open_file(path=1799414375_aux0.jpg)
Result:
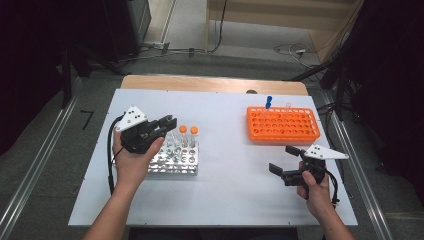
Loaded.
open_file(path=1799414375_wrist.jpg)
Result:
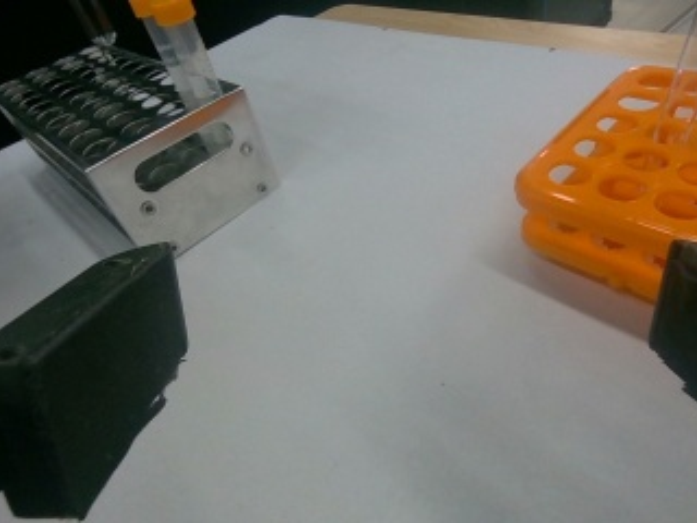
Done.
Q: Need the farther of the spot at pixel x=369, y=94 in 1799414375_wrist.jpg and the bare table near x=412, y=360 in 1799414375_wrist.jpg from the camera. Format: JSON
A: {"value": "spot at pixel x=369, y=94 in 1799414375_wrist.jpg"}
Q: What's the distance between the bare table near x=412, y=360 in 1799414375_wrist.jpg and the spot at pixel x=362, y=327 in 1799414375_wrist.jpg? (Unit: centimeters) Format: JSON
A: {"value_cm": 3.2}
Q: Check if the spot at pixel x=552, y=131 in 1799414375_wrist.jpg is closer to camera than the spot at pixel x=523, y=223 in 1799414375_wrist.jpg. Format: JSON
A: {"value": false}
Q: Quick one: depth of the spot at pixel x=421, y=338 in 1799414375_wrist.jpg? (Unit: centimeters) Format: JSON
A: {"value_cm": 21.5}
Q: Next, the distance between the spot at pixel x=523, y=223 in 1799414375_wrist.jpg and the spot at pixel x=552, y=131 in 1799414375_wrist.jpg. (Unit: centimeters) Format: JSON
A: {"value_cm": 12.1}
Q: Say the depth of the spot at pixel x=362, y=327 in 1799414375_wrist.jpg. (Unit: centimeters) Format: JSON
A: {"value_cm": 22.8}
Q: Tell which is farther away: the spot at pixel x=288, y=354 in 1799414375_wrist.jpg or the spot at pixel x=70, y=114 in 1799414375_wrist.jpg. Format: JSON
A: {"value": "spot at pixel x=70, y=114 in 1799414375_wrist.jpg"}
